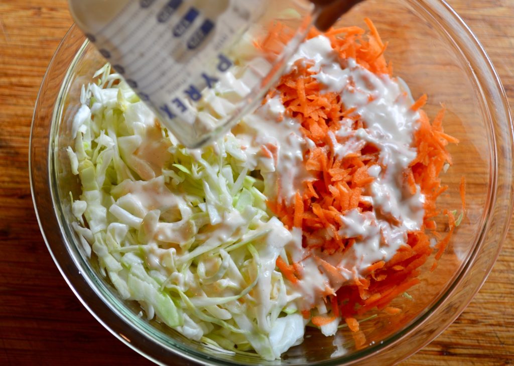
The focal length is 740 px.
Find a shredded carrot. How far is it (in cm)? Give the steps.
Location: (355, 179)
Endpoints: (329, 30), (365, 342)
Size in pixels = sqrt((365 - 329)**2 + (342 - 30)**2) = 314 px
Physical size ~ 17.4 cm
Distance = focal length * physical size / size in pixels = 740 * 17.4 / 314 = 41.0 cm
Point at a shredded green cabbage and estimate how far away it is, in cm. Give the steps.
Location: (179, 225)
Endpoints: (81, 93), (280, 352)
Size in pixels = sqrt((280 - 81)**2 + (352 - 93)**2) = 327 px
Physical size ~ 17.5 cm
Distance = focal length * physical size / size in pixels = 740 * 17.5 / 327 = 39.6 cm
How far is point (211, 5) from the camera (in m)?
0.30
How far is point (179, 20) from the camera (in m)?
0.30
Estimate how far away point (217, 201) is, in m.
0.40
